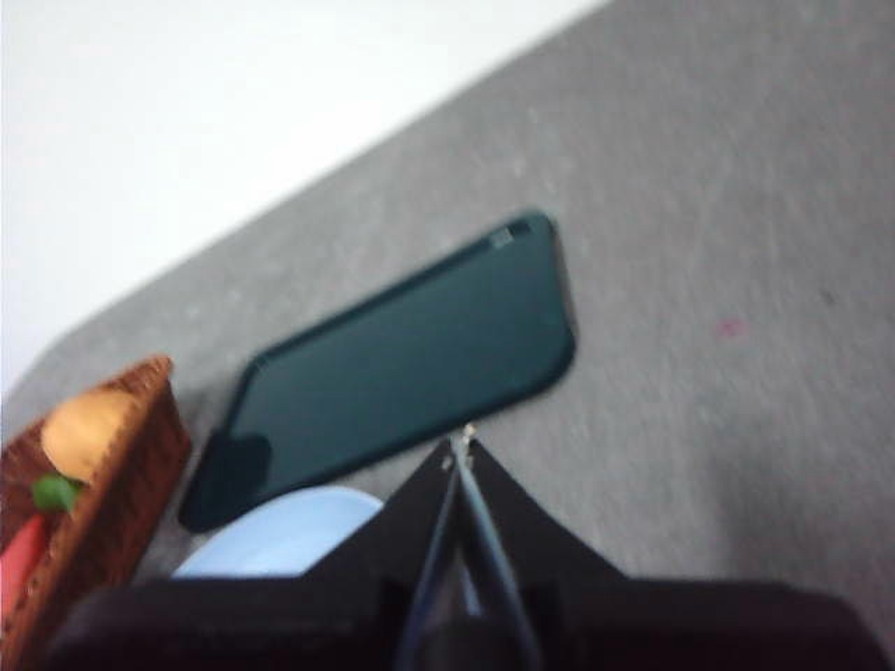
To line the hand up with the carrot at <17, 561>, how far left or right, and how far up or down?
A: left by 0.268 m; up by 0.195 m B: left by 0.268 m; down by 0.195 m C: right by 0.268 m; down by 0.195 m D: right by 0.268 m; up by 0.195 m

B

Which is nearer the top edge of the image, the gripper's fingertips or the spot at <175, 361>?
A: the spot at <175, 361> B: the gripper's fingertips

A

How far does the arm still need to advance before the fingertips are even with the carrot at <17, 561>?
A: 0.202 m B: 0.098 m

A

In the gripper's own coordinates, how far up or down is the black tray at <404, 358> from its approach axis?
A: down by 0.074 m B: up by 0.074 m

A

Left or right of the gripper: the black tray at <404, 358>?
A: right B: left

B

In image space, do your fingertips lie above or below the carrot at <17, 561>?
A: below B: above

B

